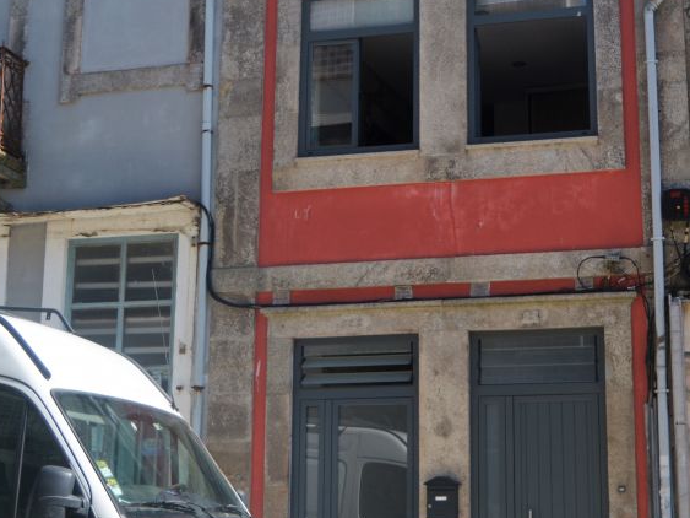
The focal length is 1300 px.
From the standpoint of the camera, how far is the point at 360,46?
12.3 m

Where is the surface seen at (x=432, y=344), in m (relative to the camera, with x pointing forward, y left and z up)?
(11.32, -0.76, -0.74)

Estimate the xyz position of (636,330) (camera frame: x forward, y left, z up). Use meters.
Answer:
(10.83, -2.45, -0.60)

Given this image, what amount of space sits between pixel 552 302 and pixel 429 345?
3.70 ft

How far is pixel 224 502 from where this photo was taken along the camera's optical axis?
777 cm

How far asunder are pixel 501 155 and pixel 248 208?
242cm

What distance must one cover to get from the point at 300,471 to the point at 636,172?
394 cm

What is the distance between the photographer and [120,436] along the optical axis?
7316mm

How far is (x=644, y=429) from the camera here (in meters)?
10.7

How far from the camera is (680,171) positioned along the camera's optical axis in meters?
11.0

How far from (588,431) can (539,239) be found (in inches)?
66.5

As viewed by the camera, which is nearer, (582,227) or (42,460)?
(42,460)

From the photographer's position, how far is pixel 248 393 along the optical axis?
1179 cm

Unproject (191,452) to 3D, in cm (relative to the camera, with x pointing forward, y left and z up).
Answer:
(798, 92, -116)

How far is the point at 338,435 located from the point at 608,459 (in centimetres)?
239

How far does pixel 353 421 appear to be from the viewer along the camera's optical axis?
1159 centimetres

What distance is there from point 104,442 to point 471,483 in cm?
468

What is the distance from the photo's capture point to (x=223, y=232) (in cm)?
1221

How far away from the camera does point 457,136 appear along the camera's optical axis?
38.4 ft

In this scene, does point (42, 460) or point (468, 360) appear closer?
point (42, 460)
